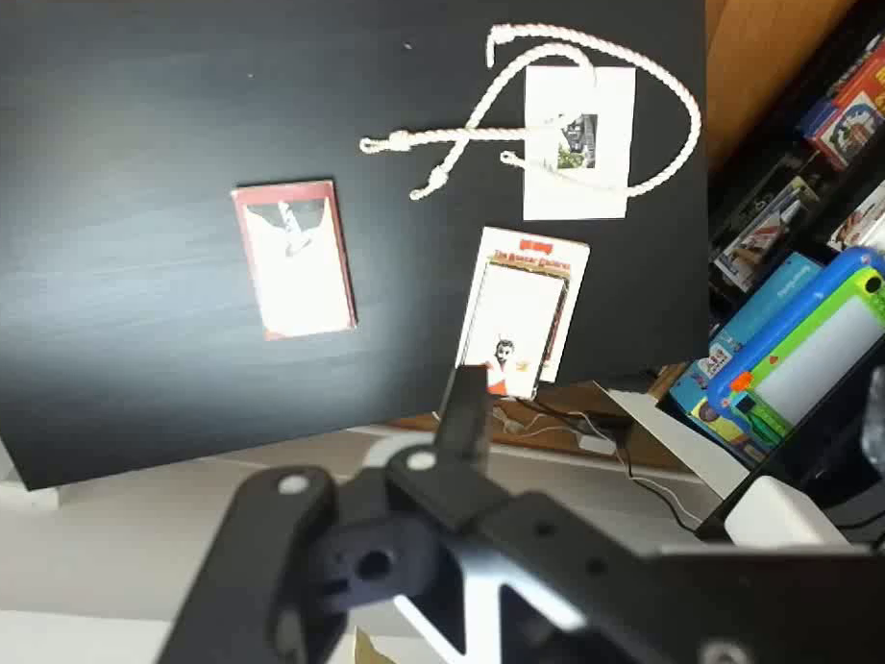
[request] I'm curious how long the book near (284, 210) is.
[reply] approximately 0.185 m
[request] teleop here, will the book near (284, 210) fit between the pads at 0.06 m open? (yes/no)
[reply] no
